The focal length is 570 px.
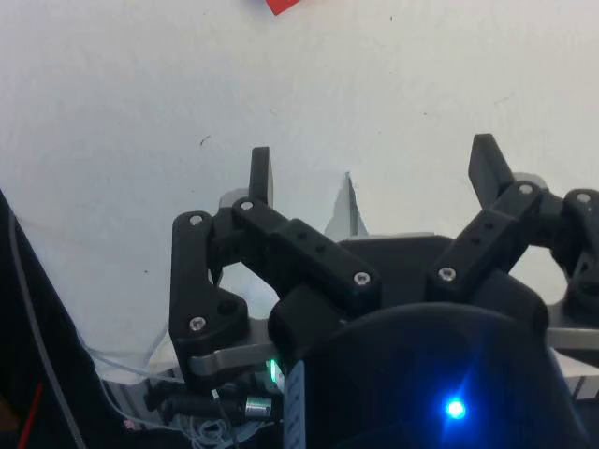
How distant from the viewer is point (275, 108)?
1.847 ft

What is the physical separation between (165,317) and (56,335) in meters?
0.159

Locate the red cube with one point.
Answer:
(285, 5)

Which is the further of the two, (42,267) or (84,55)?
(42,267)

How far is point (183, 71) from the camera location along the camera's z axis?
0.535 meters

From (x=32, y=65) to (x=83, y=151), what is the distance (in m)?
0.097

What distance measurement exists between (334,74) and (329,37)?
0.036 meters

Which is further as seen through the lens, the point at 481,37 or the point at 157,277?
the point at 157,277

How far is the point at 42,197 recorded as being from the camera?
0.632m

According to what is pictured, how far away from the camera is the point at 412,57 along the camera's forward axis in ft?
1.741

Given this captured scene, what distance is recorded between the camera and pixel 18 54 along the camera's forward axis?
521 millimetres

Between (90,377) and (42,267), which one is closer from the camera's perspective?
(42,267)

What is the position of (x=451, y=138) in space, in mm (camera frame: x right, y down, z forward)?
(156, -99, 592)

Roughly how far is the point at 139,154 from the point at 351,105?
0.739ft

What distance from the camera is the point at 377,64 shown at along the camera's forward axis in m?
0.534

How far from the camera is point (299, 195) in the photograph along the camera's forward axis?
2.091 feet

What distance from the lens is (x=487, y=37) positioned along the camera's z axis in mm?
520

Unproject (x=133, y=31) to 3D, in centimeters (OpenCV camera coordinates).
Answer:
(-14.9, -18.0, 50.9)
